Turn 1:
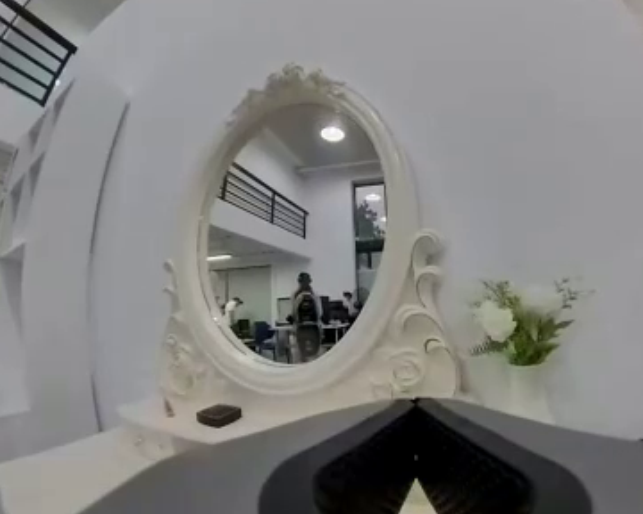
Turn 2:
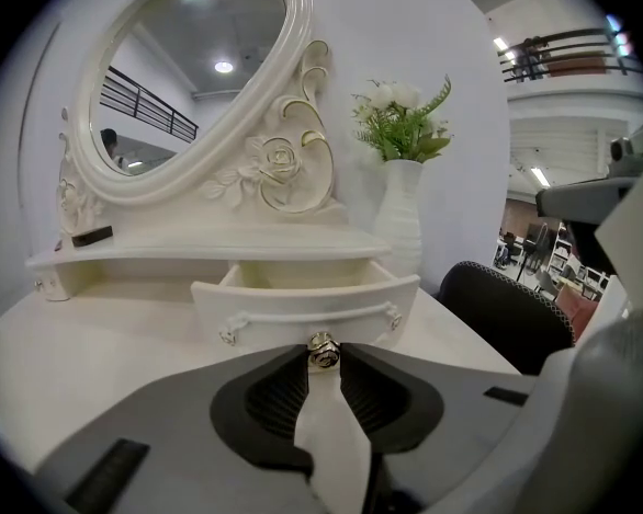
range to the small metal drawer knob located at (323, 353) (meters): 0.10
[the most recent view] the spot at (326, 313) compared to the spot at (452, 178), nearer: spot at (326, 313)
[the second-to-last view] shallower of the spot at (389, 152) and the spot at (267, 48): spot at (389, 152)
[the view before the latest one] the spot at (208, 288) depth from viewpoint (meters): 0.66
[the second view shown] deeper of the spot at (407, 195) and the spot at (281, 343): spot at (407, 195)
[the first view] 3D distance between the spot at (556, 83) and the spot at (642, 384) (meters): 0.70
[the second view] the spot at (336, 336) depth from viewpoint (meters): 0.11
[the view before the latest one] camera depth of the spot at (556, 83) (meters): 0.40
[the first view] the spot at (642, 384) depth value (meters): 0.24
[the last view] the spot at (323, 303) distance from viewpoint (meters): 0.10
